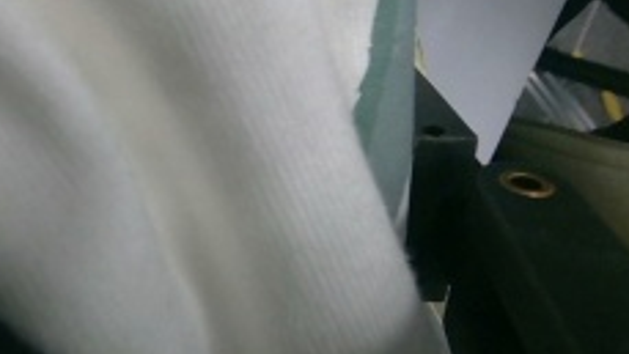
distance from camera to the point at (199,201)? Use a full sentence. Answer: The estimated depth of the point at (199,201) from the camera is 65 mm.
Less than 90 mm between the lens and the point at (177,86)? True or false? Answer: true
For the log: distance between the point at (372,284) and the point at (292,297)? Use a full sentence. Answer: The point at (372,284) and the point at (292,297) are 9 mm apart.
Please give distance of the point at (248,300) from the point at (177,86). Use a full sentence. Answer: The straight-line distance between the point at (248,300) and the point at (177,86) is 25 mm.
